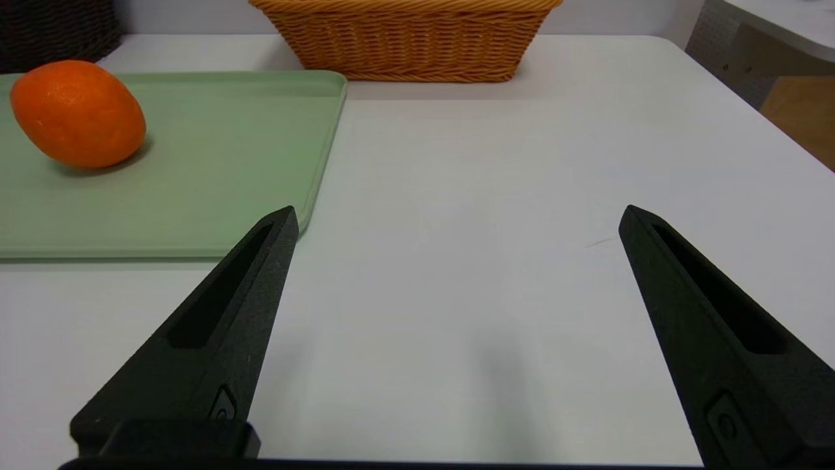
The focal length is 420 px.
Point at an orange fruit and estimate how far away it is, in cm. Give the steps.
Location: (79, 113)
Edge pixels: (38, 147), (120, 80)
Size in pixels = sqrt((120 - 38)^2 + (147 - 80)^2) = 106 px
Physical size: about 7.2 cm
Distance = focal length * physical size / size in pixels = 420 * 7.2 / 106 = 28.5 cm
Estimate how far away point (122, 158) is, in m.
0.325
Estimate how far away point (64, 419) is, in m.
0.186
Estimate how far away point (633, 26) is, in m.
0.567
